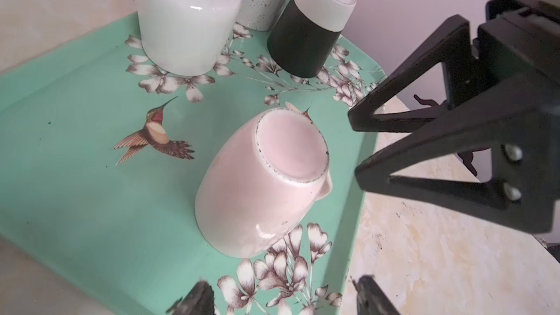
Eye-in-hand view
> If you faced the camera, which of your ears, right or left, would be nearer to the green tray at (15, 154)?
Right.
> With the camera turning rightward, would whatever is at the centre of the current view leave the shot earlier or later than the green tray at (15, 154)?
Later.
